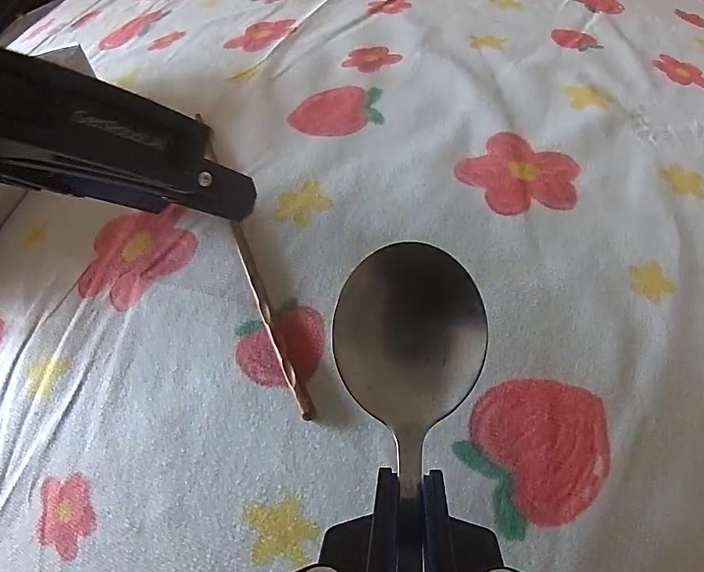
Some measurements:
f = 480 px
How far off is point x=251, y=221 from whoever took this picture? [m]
0.213 m.
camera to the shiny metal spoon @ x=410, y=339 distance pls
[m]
0.130 m.
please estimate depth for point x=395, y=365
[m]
0.128 m.
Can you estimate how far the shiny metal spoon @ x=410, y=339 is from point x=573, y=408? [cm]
6.3 cm.
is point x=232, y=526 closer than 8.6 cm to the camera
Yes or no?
No.
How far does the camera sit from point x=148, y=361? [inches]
7.1 in.
